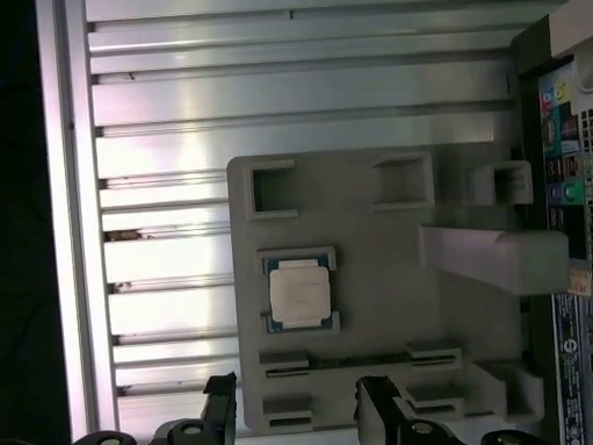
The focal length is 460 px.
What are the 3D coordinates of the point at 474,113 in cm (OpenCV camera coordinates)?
(13.7, -8.4, 36.0)

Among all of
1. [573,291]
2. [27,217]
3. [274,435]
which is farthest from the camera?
[27,217]

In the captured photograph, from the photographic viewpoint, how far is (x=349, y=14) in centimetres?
35.3

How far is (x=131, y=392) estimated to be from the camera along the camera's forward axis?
1.140ft

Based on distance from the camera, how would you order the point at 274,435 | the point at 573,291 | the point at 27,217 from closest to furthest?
the point at 573,291 < the point at 274,435 < the point at 27,217

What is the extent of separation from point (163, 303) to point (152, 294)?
1.1 cm

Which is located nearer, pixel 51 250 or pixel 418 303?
pixel 418 303

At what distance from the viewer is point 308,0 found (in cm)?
34.8

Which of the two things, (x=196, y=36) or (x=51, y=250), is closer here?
(x=196, y=36)

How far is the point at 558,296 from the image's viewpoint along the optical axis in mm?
352

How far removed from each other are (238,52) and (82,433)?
311 millimetres

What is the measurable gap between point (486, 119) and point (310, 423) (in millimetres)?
264

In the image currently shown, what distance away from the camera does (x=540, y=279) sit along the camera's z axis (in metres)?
0.217

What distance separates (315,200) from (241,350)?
12.5cm

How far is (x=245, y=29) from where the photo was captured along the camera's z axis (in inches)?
13.57

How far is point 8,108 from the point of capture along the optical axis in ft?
3.626

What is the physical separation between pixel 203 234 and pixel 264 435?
0.163 meters

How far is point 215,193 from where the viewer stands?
1.136 feet

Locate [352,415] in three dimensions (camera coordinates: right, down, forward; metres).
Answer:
(0.042, 0.147, 0.353)

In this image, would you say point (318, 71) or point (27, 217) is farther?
point (27, 217)

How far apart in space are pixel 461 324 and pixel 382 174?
0.130m

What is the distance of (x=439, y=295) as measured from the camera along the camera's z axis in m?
0.357

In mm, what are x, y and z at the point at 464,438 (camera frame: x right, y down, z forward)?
(132, 170, 368)
